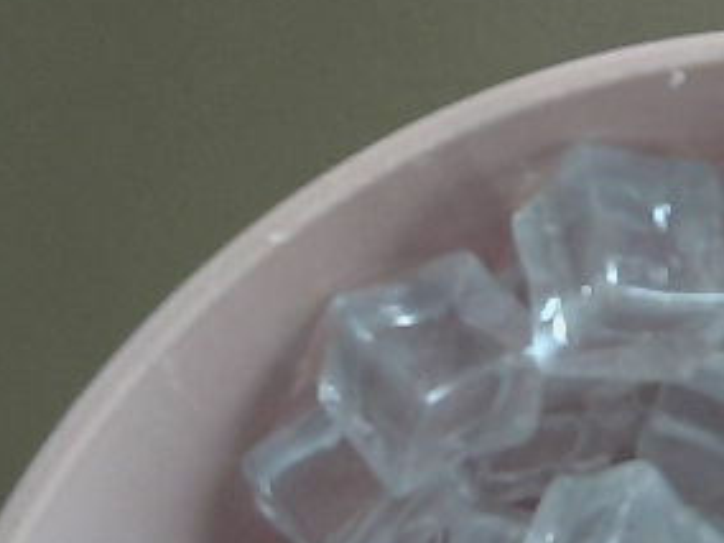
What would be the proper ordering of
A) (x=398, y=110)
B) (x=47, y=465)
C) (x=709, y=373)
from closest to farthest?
(x=47, y=465), (x=709, y=373), (x=398, y=110)

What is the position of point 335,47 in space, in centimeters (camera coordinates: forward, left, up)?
(23.5, 0.5, 4.5)

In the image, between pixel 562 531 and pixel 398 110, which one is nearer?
pixel 562 531

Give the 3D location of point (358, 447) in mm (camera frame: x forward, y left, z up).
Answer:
(160, 0, -23)

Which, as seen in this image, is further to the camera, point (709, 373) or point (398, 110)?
point (398, 110)

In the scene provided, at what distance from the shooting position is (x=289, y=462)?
167 mm

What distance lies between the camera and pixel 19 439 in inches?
9.16

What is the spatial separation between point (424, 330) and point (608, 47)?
0.098 metres

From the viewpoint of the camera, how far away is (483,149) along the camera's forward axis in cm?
13.3

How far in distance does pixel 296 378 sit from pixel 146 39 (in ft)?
0.345

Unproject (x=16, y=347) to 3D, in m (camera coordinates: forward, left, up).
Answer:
(0.235, 0.065, -0.014)

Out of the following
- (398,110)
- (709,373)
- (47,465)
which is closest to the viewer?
(47,465)

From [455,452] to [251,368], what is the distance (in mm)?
29

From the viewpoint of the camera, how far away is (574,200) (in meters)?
0.143

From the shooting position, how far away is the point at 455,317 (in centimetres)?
15.5

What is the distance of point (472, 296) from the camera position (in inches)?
6.05

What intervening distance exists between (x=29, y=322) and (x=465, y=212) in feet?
0.395

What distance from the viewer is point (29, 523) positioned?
129 millimetres

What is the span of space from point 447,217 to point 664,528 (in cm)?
5.1

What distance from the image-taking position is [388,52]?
9.19 inches

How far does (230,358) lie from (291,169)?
0.095 meters

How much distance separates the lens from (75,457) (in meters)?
0.130
